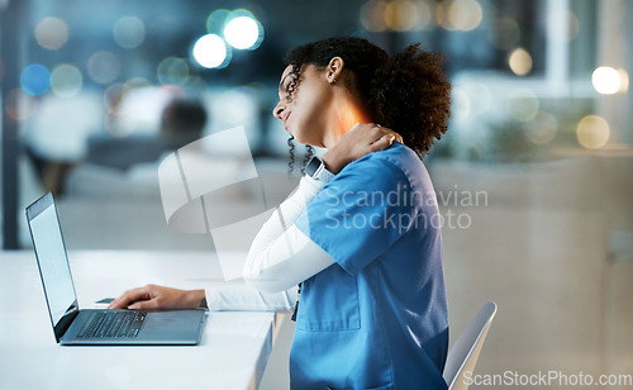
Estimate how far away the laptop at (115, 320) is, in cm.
375.0
